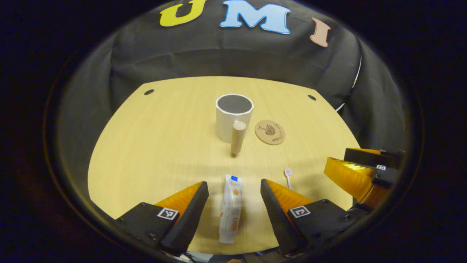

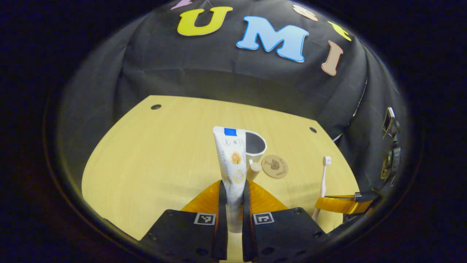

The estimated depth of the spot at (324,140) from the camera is 525 millimeters.
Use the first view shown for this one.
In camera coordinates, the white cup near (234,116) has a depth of 189 millimeters.
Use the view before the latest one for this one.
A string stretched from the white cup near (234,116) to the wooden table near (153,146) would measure 204 millimeters.
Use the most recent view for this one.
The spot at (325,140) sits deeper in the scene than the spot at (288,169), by 188 millimeters.
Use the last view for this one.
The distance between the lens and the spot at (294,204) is 243 millimeters.
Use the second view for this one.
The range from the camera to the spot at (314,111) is 623 millimeters.
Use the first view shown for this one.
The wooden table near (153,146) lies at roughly 227 millimeters from the camera.
